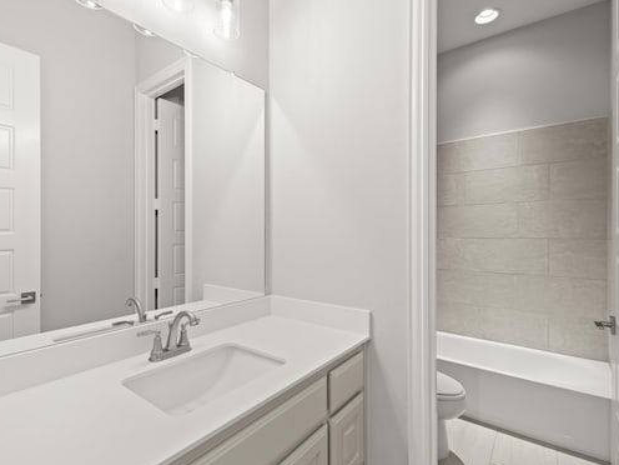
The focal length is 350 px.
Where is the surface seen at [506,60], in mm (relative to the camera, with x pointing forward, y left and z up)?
(2668, -1413, 1246)

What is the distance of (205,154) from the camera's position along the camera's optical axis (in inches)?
57.5

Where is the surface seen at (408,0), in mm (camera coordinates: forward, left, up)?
(1331, -360, 854)

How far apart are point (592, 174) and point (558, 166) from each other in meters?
0.18

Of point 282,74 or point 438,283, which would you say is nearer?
point 282,74

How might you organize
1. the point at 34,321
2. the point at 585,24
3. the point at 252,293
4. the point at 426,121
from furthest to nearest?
the point at 585,24 > the point at 252,293 > the point at 426,121 > the point at 34,321

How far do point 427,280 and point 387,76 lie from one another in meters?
0.79

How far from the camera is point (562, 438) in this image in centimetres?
206

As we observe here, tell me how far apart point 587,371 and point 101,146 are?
287cm

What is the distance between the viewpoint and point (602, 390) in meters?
2.01

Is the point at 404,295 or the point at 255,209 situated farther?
the point at 255,209

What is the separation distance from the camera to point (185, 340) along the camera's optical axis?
3.84 ft

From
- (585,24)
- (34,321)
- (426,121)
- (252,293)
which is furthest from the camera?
(585,24)

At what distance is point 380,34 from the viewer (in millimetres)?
1401

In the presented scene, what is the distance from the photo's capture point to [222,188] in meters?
1.53

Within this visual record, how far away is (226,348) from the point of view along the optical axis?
4.17 feet

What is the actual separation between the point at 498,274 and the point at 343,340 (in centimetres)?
182

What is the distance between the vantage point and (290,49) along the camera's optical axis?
1.65 m

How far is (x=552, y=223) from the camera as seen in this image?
2.48m

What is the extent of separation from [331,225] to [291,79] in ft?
2.37

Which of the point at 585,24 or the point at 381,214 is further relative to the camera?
the point at 585,24

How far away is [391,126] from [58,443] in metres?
1.35

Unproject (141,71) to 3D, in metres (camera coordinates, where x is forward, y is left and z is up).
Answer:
(1.17, 0.58, 0.55)
